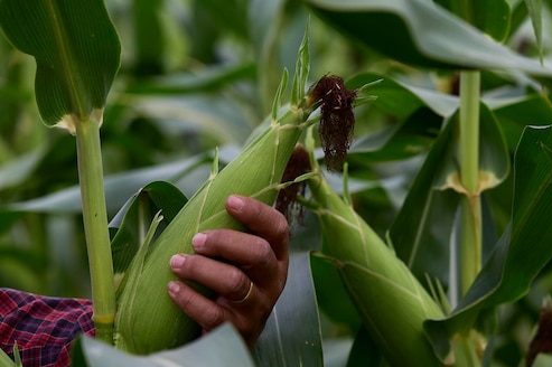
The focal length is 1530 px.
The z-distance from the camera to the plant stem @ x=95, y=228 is thirty-seven inches.
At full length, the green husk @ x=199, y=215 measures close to nine inches.
